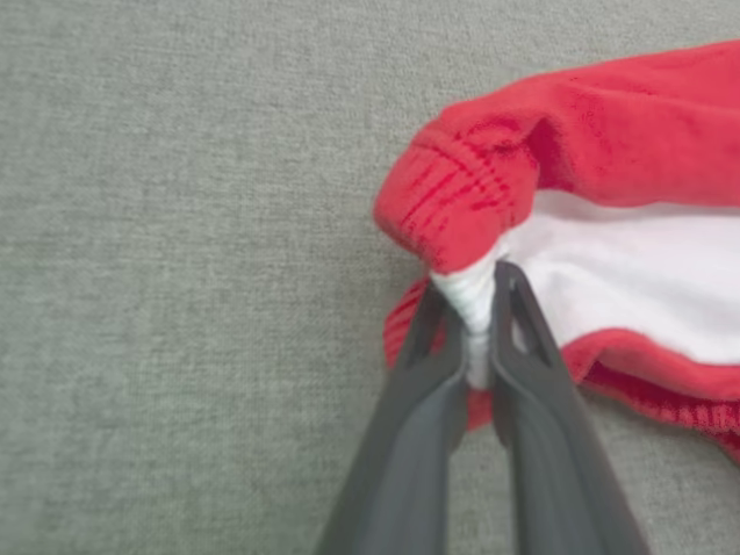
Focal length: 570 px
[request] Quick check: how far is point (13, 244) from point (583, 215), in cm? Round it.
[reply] 12 cm
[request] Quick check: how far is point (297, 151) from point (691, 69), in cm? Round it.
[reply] 11 cm
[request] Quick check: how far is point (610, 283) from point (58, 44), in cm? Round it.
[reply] 15 cm
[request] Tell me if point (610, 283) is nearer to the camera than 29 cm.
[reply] Yes
